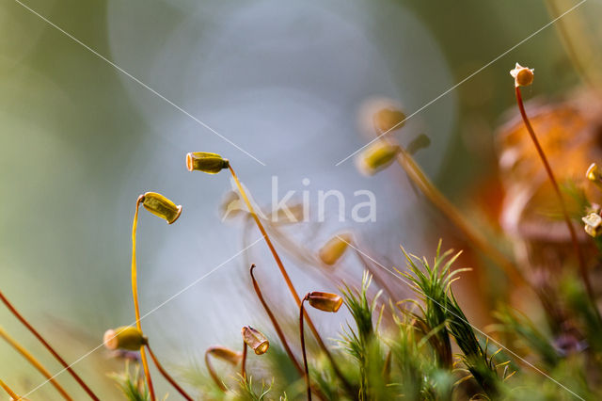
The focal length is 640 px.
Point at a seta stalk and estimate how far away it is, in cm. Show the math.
Pixel: (560, 200)
Edges: (516, 65), (601, 323)
Span in the image = √((601 − 516)² + (323 − 65)²) = 272 px
Real span ≈ 2.4 cm
Depth = focal length × real span ÷ span in the image = 640 × 2.4 ÷ 272 = 5.6 cm
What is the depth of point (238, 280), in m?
0.073
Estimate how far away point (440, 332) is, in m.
0.051
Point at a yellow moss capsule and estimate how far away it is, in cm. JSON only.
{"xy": [206, 162], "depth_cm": 6.3}
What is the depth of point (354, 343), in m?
0.053
